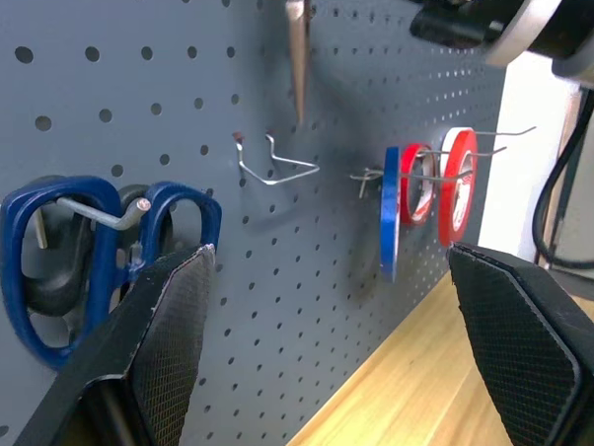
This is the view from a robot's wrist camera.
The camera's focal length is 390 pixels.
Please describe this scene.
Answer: A grey pegboard holds blue-handled scissors, an empty wire hook and several rolls of tape on metal prongs. A light wooden surface runs along the bottom of the board, and two dark gripper fingers reach in from the lower edge. Part of a black and white device and a black cable can be seen at the upper right.
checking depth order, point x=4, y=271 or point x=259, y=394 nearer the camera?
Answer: point x=4, y=271
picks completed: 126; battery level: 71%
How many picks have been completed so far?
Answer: 126 picks have been completed so far.
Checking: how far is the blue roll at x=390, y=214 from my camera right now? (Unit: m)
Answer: 0.301
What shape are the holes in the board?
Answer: The holes in the board are round.
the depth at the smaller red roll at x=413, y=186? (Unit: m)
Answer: 0.415
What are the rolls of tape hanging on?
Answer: The rolls of tape are hanging on metal hooks that stick out from the pegboard.
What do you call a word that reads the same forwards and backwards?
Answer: A word that reads the same forwards and backwards is called a palindrome.
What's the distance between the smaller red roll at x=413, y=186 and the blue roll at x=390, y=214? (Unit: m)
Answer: 0.130
